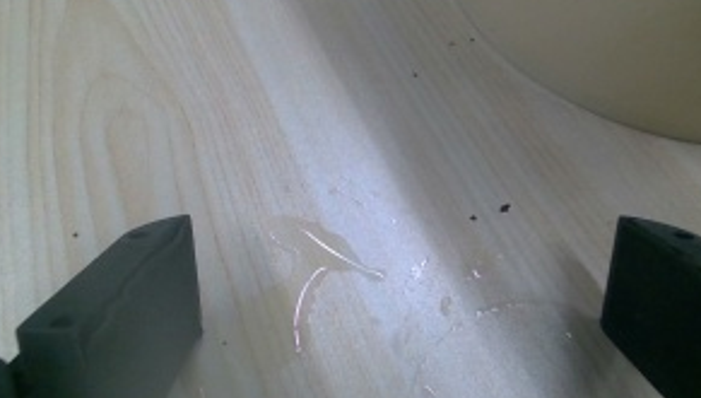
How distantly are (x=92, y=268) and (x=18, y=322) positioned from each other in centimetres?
5.0

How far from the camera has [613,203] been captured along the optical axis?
116mm

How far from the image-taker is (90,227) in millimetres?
115

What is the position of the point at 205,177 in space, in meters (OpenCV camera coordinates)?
(-0.033, -0.005, 0.121)

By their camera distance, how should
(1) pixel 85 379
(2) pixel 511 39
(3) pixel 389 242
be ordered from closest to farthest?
1. (1) pixel 85 379
2. (3) pixel 389 242
3. (2) pixel 511 39

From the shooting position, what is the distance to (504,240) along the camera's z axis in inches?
4.40

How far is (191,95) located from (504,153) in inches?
3.09

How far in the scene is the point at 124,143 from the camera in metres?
0.126

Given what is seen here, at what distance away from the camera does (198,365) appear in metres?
0.100

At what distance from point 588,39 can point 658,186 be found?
37mm

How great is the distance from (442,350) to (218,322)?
0.044m

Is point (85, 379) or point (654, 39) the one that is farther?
point (654, 39)

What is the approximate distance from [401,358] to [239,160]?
0.058m

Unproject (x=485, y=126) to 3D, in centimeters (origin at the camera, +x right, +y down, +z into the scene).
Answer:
(3.3, -1.7, 12.7)

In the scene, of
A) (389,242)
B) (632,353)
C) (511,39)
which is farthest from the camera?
(511,39)

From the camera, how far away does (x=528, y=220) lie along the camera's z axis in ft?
0.374

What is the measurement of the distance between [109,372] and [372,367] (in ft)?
0.166

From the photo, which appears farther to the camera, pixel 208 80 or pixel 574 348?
pixel 208 80

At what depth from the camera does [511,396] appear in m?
0.096

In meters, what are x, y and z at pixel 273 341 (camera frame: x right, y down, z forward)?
(-0.015, 0.028, 0.102)

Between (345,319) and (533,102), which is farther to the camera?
(533,102)

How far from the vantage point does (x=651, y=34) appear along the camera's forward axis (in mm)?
104

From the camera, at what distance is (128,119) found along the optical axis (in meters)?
0.130
